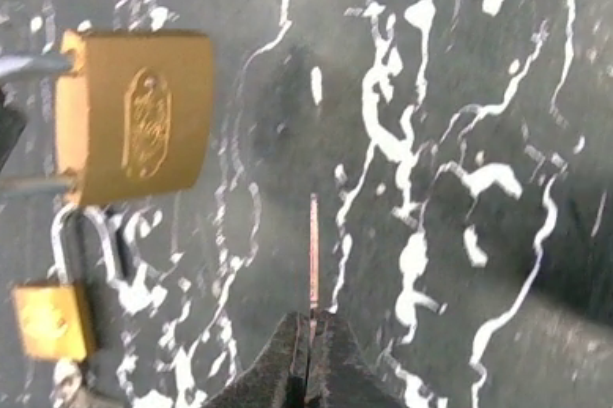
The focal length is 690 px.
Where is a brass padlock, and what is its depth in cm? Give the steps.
Location: (137, 85)
Opposite edges: (134, 33), (134, 197)
Size in the image = 197 − 33 = 164 px
Actual size ≈ 4.3 cm
Depth = focal length × actual size ÷ size in the image = 690 × 4.3 ÷ 164 = 18.1 cm
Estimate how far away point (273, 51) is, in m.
0.216
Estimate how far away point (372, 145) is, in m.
0.207
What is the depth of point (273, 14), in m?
0.213
